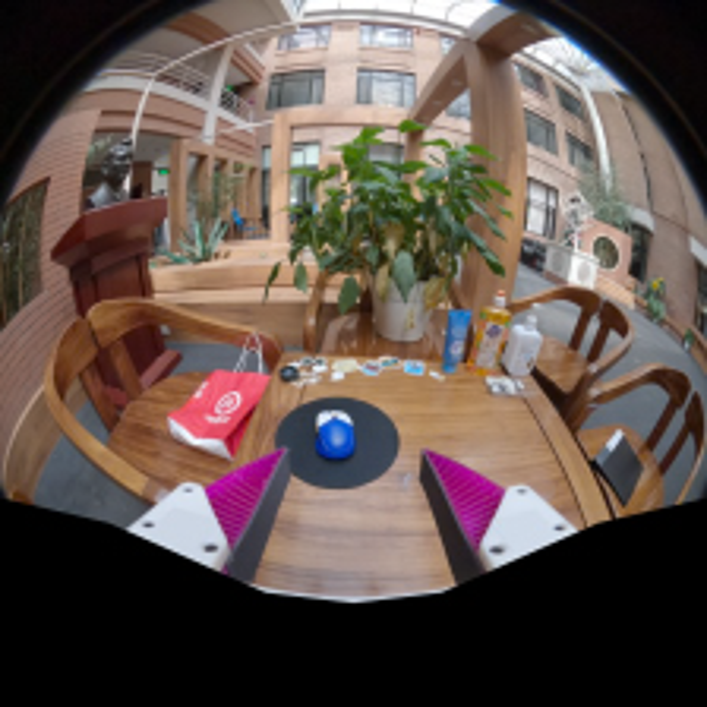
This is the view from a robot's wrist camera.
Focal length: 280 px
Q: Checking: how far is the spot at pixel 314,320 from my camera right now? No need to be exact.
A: 95 centimetres
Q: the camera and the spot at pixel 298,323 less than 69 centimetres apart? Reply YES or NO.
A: NO
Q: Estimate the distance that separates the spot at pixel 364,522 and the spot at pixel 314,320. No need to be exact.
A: 73 centimetres
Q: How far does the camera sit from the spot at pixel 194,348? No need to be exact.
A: 178 centimetres
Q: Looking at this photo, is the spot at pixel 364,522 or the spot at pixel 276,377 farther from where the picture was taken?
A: the spot at pixel 276,377
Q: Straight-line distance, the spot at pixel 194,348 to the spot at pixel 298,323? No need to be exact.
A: 83 centimetres
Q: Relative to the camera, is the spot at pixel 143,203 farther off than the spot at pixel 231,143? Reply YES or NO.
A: NO
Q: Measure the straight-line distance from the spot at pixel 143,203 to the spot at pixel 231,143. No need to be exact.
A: 612 centimetres
